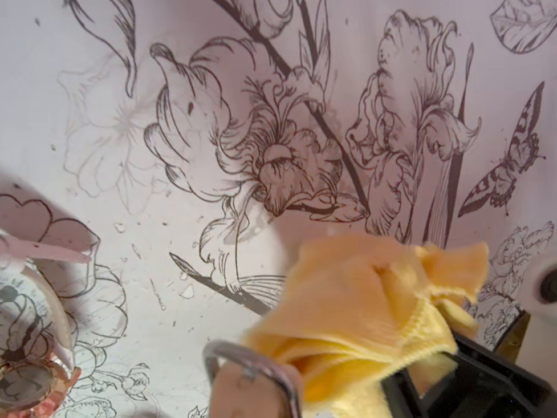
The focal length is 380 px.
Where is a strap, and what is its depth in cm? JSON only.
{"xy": [1, 251], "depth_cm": 12.4}
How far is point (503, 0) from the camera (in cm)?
21.2
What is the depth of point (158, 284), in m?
0.18
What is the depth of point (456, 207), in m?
0.27
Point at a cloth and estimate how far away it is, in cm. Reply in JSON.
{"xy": [366, 315], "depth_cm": 13.4}
